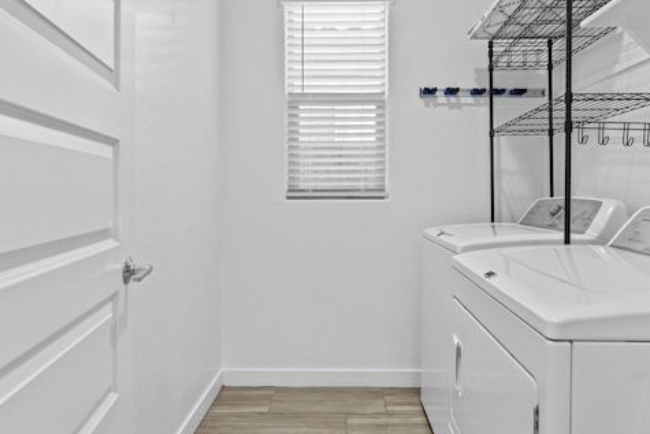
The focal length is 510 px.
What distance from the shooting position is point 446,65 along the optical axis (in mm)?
2645

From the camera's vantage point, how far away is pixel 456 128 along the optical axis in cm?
266

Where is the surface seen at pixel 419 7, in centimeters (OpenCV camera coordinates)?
(50, -111, 264)

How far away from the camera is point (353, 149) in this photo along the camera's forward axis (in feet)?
8.94

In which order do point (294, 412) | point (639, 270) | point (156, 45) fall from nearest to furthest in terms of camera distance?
point (639, 270) < point (156, 45) < point (294, 412)

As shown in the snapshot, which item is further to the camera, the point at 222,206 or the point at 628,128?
the point at 222,206

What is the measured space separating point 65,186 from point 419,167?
2084 mm

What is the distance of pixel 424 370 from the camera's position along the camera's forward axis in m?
2.36

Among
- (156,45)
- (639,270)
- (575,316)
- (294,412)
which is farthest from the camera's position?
(294,412)

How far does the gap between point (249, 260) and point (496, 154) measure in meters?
1.43

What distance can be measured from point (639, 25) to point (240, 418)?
2177mm

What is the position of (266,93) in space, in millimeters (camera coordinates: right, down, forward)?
(-313, -661, 2706)

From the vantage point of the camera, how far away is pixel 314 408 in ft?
8.05

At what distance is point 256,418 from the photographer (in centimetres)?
237

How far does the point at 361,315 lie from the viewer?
8.98 ft

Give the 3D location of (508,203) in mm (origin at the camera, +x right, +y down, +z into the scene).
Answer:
(975, -74, 2663)

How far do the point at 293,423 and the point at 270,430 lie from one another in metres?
0.11

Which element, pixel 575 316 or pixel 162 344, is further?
pixel 162 344

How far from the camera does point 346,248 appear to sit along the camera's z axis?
2.73 meters

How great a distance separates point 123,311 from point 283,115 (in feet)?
5.85

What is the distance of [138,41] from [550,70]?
188cm

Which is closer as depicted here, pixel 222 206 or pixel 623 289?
pixel 623 289

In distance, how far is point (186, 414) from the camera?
2.15 m
